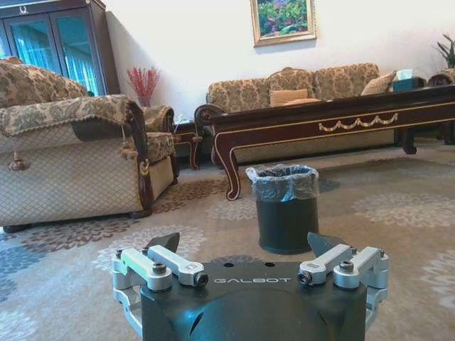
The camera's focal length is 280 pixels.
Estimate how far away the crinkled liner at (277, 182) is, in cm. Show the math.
Real size ≈ 22.3 cm
Edge pixels: (252, 182), (318, 182)
Size in the image = 318 - 252 = 66 px
Depth = focal length * real size / size in the image = 280 * 22.3 / 66 = 94.6 cm
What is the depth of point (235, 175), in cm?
166.3
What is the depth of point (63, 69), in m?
3.223
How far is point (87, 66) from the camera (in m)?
3.264
